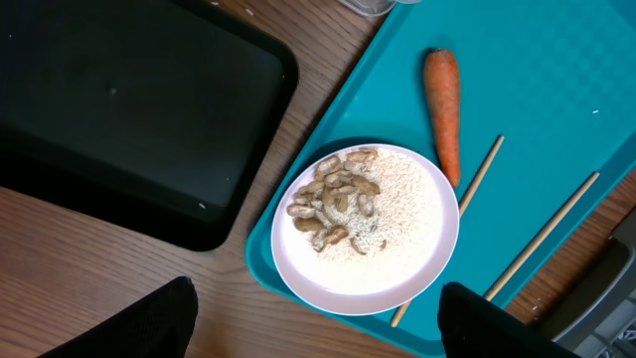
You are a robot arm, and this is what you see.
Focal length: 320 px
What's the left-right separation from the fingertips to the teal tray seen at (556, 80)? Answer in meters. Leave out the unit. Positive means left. -0.227
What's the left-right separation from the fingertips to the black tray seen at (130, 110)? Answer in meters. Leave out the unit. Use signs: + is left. 0.158
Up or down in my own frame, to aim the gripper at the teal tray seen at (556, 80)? up
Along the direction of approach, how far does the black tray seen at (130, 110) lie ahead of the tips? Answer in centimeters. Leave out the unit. 19.6
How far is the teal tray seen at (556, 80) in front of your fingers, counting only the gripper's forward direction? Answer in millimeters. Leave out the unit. 245
